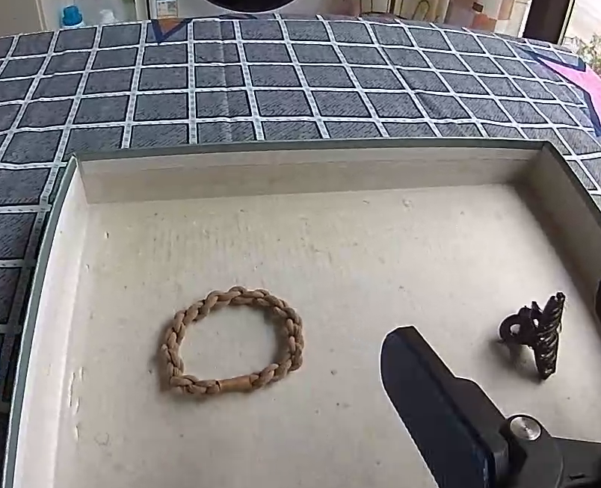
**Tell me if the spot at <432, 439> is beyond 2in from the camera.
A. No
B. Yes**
B.

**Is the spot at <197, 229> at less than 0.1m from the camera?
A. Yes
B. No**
B.

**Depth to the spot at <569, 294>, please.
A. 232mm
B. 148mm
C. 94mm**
A.

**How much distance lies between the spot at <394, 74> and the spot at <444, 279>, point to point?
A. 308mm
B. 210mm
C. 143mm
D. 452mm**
B.

